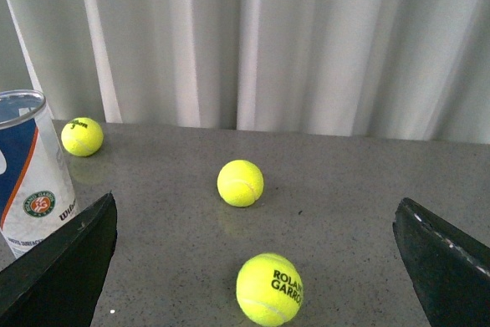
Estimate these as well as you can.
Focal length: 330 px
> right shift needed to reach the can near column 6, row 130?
no
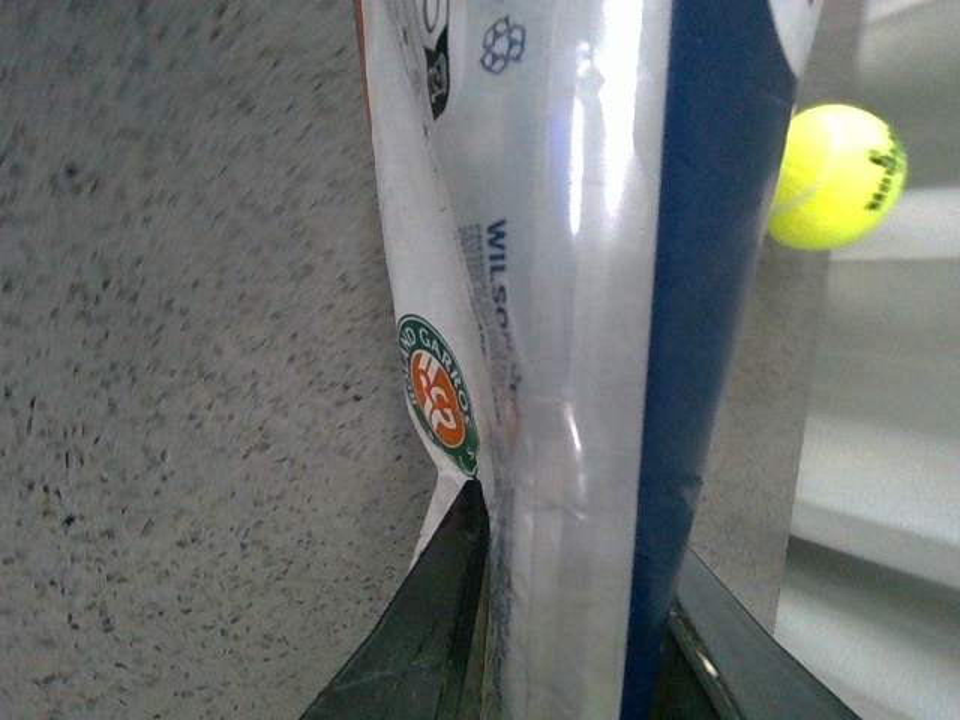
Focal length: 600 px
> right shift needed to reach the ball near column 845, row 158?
yes
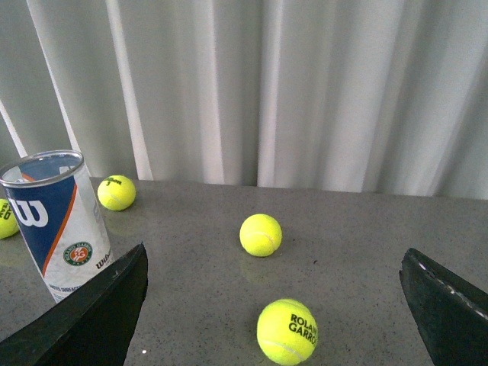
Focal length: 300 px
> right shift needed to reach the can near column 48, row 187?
no
